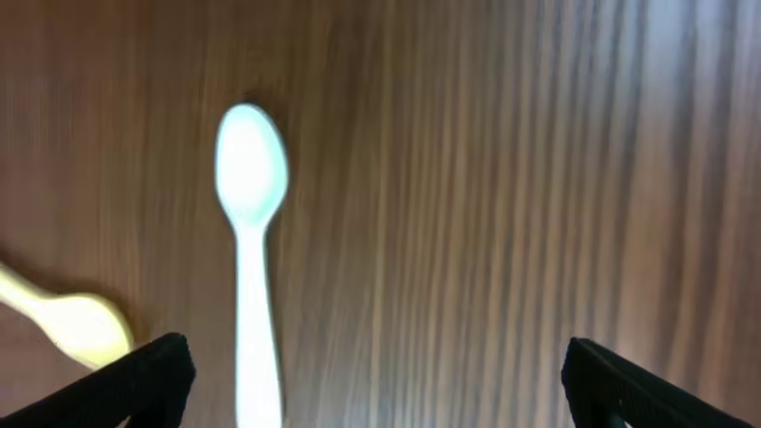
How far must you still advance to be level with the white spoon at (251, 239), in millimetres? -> About 90 mm along the axis.
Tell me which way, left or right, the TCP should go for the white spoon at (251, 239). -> Left, as far as I can tell.
